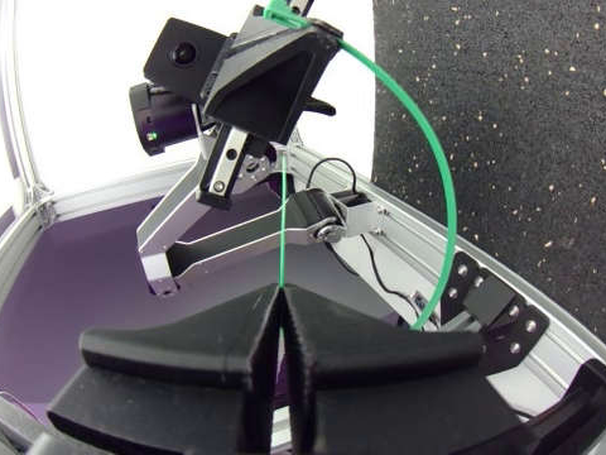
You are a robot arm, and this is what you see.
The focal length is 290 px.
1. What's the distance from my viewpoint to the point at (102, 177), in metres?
Approx. 0.626 m
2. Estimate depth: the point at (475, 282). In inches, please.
Approx. 11.9 in
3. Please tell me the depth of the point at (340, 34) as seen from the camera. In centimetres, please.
Approx. 7.6 cm
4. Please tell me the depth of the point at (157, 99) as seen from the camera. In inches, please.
Approx. 7.5 in
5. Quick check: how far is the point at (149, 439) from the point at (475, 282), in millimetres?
Approx. 363 mm
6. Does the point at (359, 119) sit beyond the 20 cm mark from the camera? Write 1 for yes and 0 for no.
1
